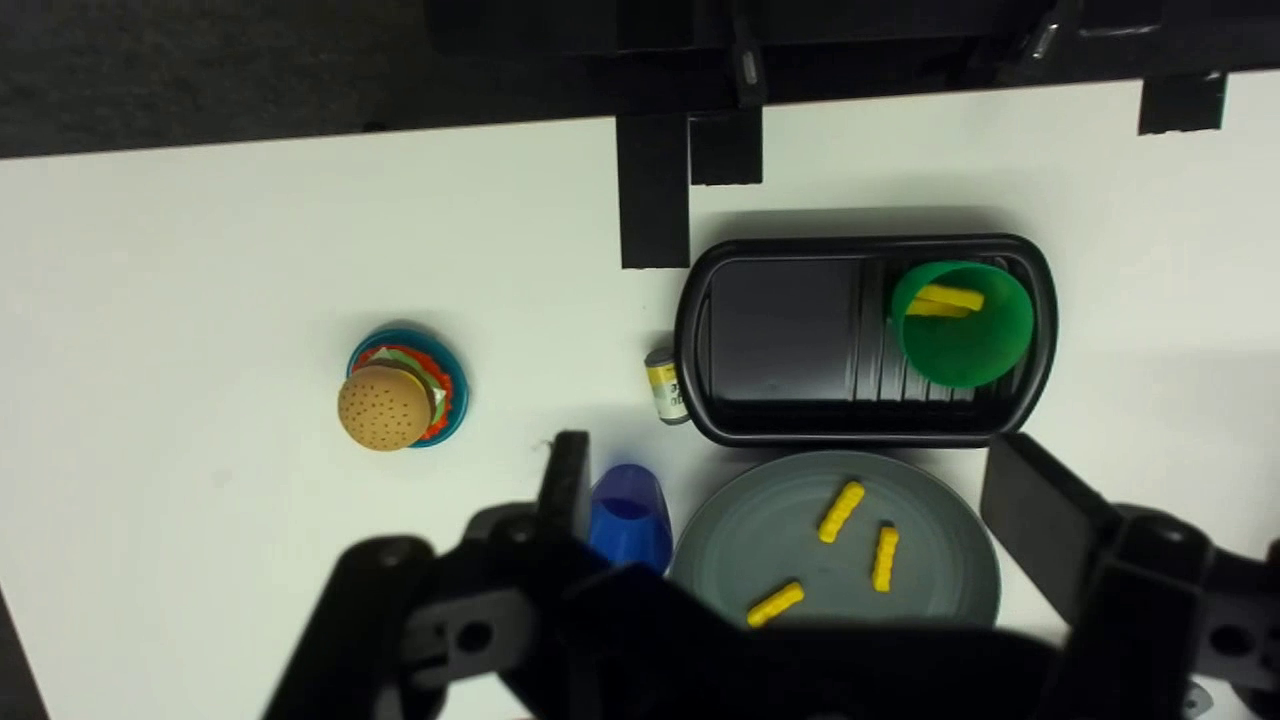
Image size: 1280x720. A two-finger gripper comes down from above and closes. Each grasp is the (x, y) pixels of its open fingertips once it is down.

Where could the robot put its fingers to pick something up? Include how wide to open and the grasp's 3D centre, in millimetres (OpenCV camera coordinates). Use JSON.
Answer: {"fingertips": [[763, 580], [794, 610]], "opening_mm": 39, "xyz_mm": [114, 197, 615]}

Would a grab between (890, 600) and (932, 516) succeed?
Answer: No

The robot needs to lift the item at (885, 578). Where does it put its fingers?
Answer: [[858, 553], [905, 555]]

